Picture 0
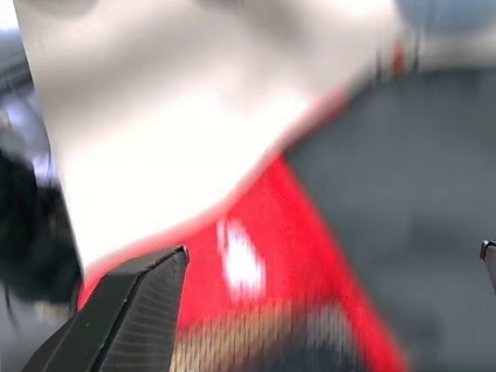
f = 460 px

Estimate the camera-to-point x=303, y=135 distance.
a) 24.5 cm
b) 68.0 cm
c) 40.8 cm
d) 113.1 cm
a)
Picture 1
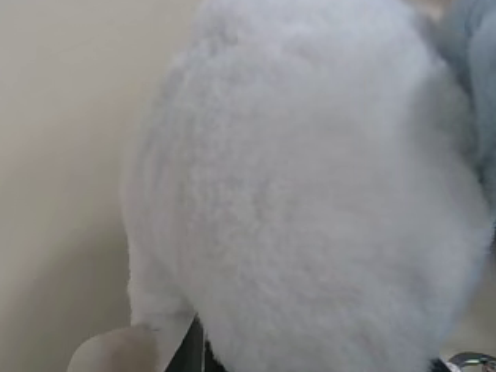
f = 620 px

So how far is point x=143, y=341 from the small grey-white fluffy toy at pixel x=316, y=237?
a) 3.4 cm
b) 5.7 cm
b)
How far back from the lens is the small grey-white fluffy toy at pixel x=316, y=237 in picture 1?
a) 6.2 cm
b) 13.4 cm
a)
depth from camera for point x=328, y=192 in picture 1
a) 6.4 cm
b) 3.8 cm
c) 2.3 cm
a)
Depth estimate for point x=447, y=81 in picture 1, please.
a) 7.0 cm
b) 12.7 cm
a)
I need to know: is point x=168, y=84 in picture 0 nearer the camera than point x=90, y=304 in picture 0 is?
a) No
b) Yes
a)
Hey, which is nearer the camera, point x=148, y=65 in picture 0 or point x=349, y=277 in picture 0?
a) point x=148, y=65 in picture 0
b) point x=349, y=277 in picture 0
b)
